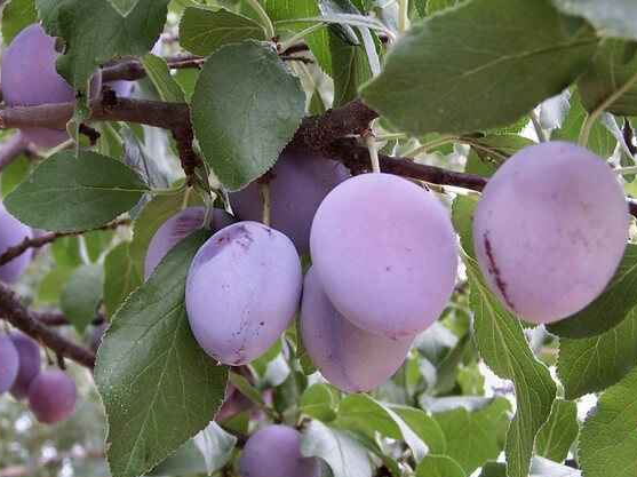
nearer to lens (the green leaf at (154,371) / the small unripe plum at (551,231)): small unripe plum
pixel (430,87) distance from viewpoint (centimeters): 31
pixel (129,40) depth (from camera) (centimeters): 36
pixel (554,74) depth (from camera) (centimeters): 31
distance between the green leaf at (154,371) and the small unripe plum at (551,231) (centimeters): 12
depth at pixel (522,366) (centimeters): 39
